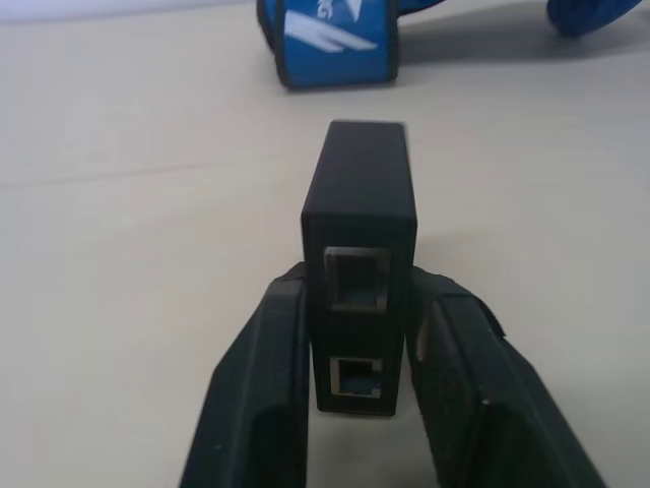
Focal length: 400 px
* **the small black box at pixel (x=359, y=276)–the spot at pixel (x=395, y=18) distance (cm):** 18.8
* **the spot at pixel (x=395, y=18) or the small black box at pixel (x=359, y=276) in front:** small black box at pixel (x=359, y=276)
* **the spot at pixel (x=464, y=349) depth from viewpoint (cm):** 6.1
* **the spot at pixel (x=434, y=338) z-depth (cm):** 6.9
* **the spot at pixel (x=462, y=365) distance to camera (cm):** 6.0
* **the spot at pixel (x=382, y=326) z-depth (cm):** 8.2
